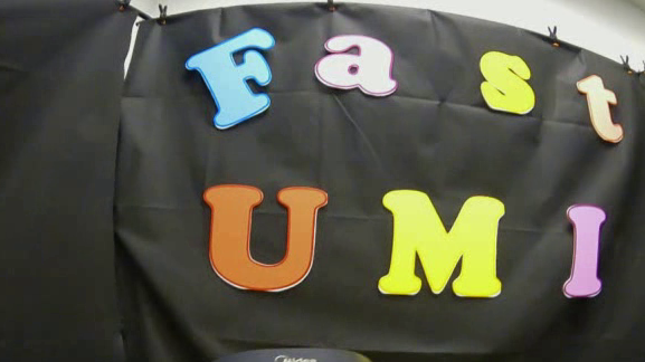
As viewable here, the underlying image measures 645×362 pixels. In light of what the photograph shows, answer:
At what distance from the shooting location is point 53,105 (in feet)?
2.210

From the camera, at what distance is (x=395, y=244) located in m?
0.860

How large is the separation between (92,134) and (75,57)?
258 mm

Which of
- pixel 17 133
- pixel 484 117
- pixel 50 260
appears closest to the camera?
pixel 17 133

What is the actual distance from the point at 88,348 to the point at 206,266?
1.348ft

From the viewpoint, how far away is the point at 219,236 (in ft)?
2.866

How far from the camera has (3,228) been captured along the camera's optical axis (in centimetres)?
53.0

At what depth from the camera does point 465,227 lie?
86.0cm

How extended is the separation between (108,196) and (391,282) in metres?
0.780

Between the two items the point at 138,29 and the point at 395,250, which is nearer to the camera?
the point at 395,250

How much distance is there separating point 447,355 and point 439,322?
10.4 centimetres

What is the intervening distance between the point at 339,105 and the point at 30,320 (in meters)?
0.969

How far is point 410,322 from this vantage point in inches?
31.99

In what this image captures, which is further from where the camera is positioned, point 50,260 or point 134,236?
point 134,236

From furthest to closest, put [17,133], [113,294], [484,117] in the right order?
[484,117] > [113,294] > [17,133]

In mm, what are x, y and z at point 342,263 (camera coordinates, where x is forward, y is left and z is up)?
(856, -52, -227)

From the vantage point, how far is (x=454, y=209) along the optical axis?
872mm

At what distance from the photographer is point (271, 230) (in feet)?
2.877

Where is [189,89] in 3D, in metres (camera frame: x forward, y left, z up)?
(0.961, 0.366, 0.317)

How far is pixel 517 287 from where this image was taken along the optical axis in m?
0.809

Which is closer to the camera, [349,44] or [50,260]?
[50,260]

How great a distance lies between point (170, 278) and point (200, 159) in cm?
37.3

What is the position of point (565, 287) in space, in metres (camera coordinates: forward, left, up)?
(0.788, -0.691, -0.274)
